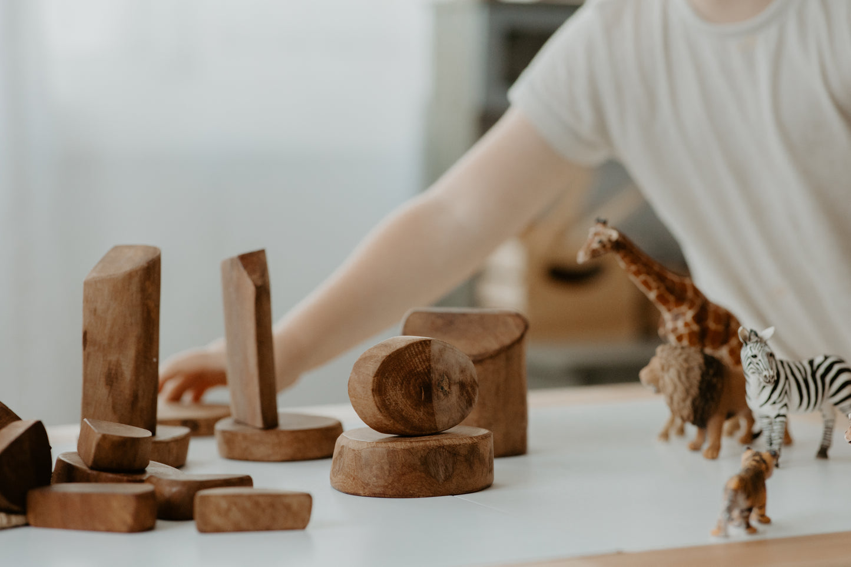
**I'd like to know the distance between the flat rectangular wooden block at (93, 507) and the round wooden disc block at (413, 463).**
19 centimetres

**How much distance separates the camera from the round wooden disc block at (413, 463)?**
80 centimetres

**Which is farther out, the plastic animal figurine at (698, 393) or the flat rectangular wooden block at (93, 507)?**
the plastic animal figurine

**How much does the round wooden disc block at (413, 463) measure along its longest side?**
10 centimetres

